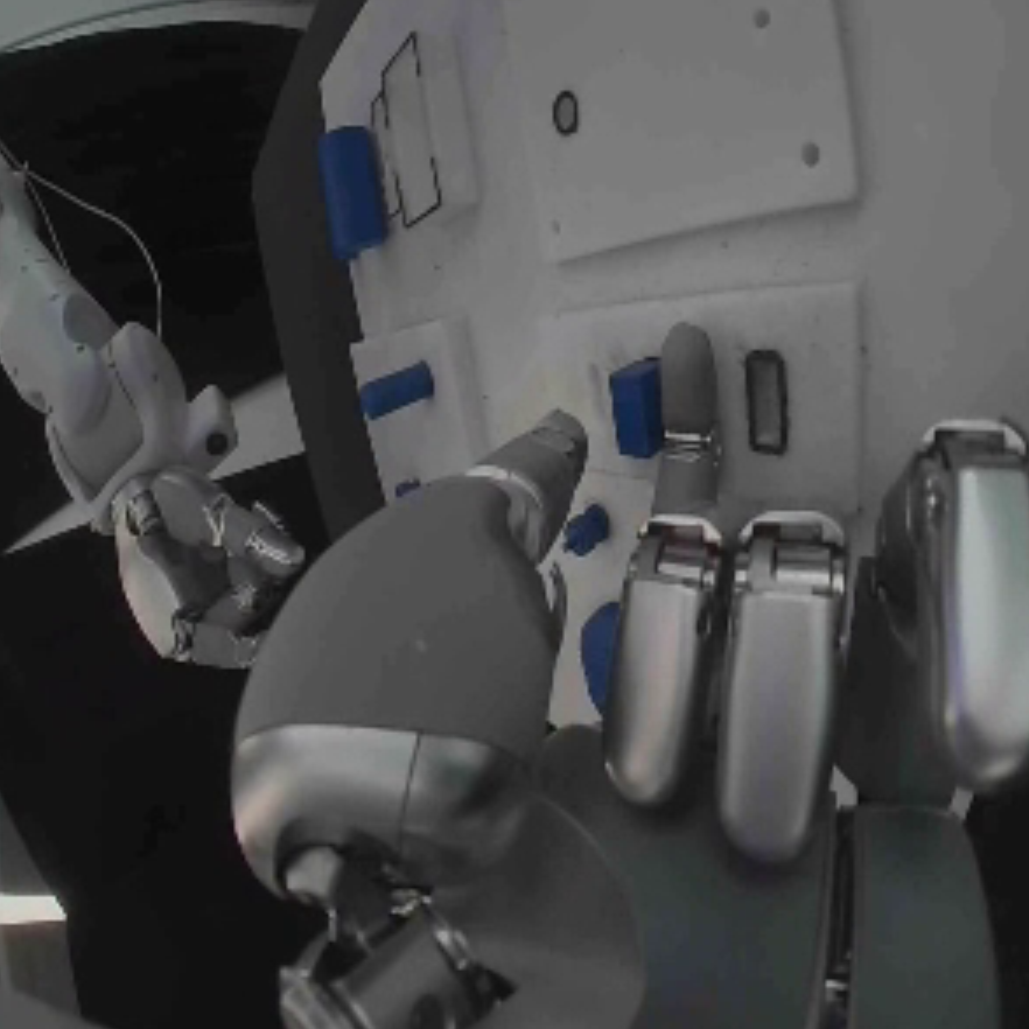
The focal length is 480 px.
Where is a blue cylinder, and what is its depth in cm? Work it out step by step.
Pixel: (351, 190)
Edge pixels: (343, 127), (361, 249)
Span in the image = √((361 − 343)² + (249 − 127)²) = 123 px
Real span ≈ 5.8 cm
Distance = focal length × real span / span in the image = 480 × 5.8 / 123 = 22.6 cm
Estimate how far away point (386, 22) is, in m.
0.210
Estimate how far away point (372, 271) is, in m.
0.290
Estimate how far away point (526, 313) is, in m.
0.193
